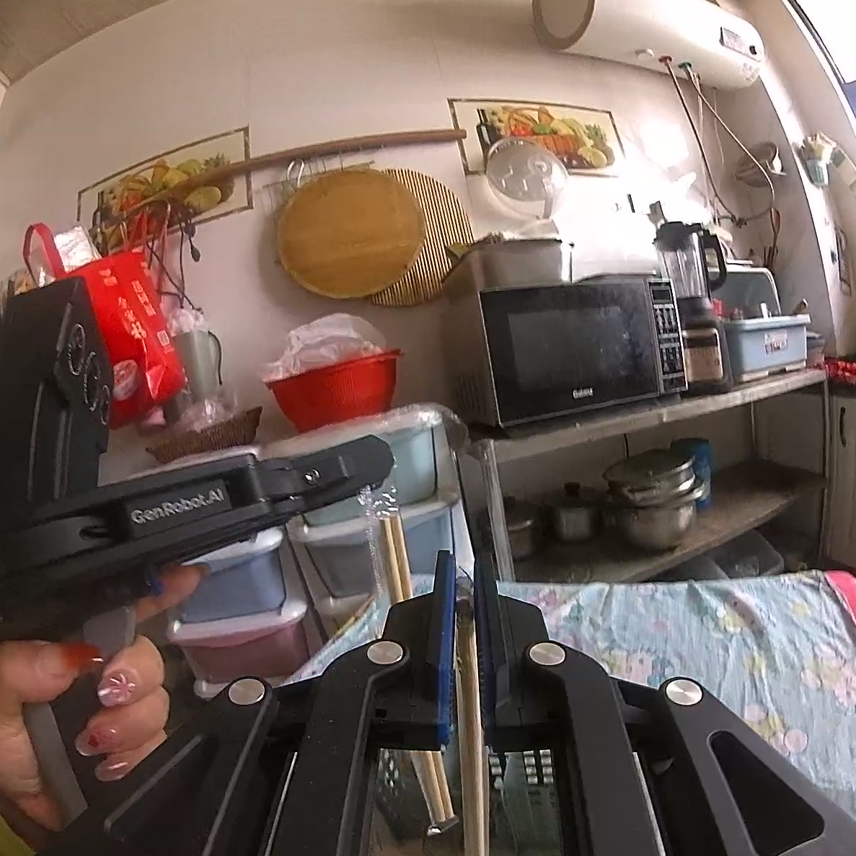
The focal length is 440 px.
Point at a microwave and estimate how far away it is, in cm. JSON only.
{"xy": [557, 348], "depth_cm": 82.3}
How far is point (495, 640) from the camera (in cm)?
8.3
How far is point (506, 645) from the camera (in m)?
0.083
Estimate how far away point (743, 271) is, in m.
1.116
